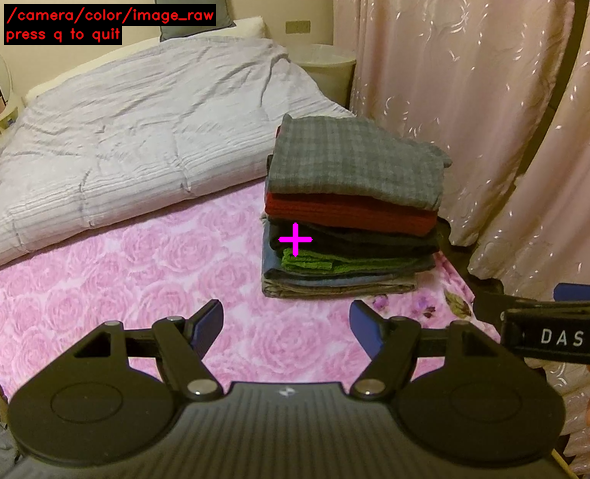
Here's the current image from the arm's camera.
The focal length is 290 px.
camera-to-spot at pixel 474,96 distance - 78.0 cm
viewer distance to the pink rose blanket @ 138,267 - 57.1 cm
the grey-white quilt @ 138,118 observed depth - 83.5 cm
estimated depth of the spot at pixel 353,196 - 38.5 cm
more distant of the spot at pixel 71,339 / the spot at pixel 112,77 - the spot at pixel 112,77
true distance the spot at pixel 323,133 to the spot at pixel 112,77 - 108.6 cm
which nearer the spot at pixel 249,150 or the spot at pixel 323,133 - the spot at pixel 323,133
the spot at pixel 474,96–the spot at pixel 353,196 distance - 82.2 cm
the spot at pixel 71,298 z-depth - 50.9 cm
